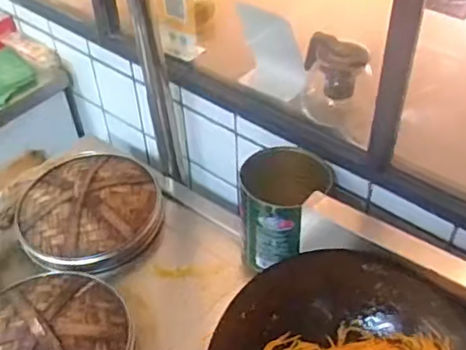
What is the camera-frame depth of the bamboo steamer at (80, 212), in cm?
112.5
